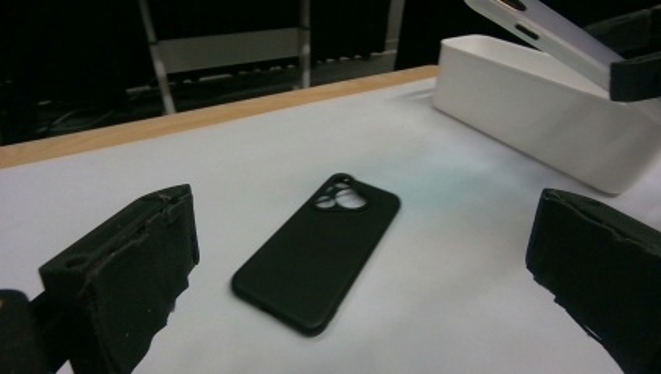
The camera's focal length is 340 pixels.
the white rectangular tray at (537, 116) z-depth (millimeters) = 384
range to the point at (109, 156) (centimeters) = 36.7
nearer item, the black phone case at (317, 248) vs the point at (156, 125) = black phone case at (317, 248)
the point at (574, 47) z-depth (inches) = 7.5
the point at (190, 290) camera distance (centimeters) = 23.9
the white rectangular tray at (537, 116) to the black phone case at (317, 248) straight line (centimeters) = 30.4
